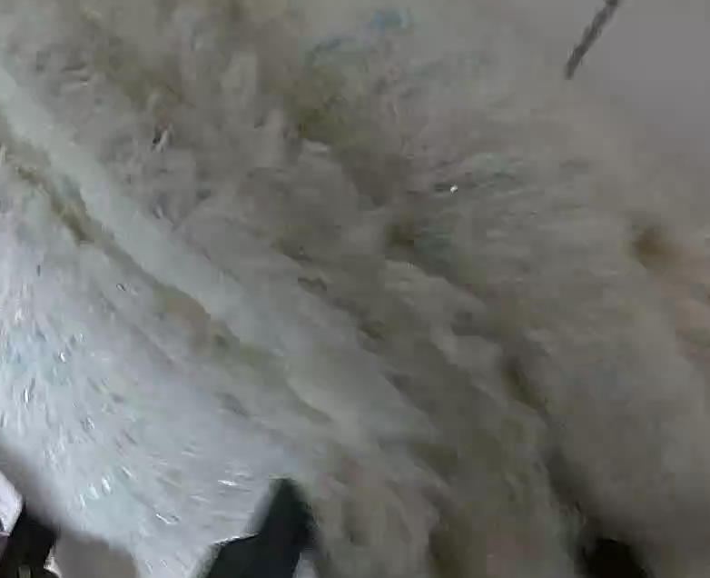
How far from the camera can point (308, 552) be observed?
0.103 metres

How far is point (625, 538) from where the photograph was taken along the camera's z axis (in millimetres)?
85

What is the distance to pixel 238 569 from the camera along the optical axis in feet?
0.261

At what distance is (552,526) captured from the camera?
0.086 meters
